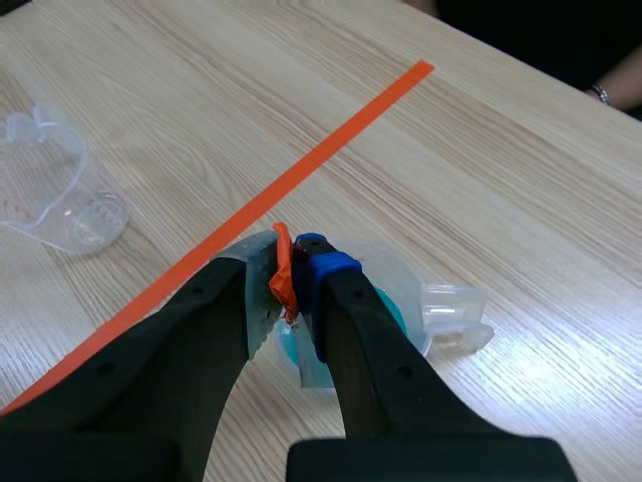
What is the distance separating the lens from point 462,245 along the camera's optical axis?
13.06 inches

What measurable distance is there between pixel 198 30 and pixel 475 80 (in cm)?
34.1

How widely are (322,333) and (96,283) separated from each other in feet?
1.039

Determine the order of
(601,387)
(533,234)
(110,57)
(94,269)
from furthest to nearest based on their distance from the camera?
(110,57), (94,269), (533,234), (601,387)

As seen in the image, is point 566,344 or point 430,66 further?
point 430,66

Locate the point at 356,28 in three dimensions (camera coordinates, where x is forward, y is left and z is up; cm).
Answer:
(46.0, -3.5, 24.9)

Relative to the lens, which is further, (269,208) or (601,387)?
(269,208)

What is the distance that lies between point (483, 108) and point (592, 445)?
0.300 m

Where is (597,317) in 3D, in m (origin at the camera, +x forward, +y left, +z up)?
(0.297, -0.207, -0.060)

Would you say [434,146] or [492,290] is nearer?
[492,290]

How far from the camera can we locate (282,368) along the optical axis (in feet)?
0.992

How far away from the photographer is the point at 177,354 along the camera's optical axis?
73mm

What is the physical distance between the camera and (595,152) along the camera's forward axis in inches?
14.11

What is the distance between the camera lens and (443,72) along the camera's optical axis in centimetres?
41.7

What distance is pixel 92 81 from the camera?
1.527 feet

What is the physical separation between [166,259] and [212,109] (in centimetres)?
17.7

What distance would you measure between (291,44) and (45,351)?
40.1 cm

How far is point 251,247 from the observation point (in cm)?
11.3

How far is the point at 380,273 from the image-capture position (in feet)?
1.077

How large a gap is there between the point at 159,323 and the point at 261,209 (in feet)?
0.968

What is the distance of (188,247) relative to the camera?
35.5 centimetres

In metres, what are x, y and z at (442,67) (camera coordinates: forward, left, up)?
(0.420, -0.125, 0.185)

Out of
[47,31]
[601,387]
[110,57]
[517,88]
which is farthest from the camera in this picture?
[47,31]
